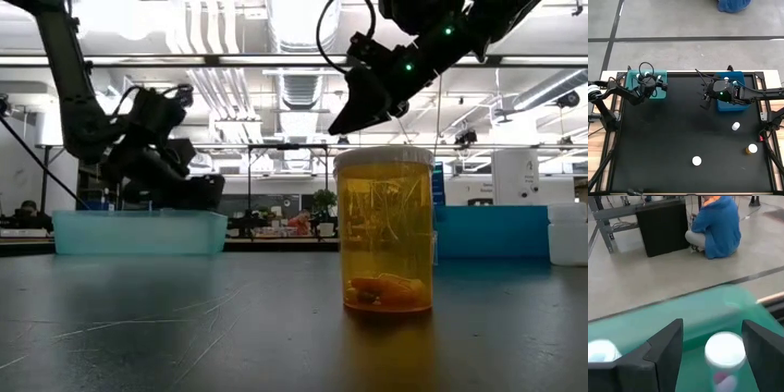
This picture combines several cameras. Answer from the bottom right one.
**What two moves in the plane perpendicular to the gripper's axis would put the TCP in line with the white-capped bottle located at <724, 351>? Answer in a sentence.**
The end effector points straight at the white-capped bottle located at <724, 351> after shifting 7 millimeters right and 16 millimeters down.

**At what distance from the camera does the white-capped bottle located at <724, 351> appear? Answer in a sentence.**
The white-capped bottle located at <724, 351> lies at roughly 112 millimeters from the camera.

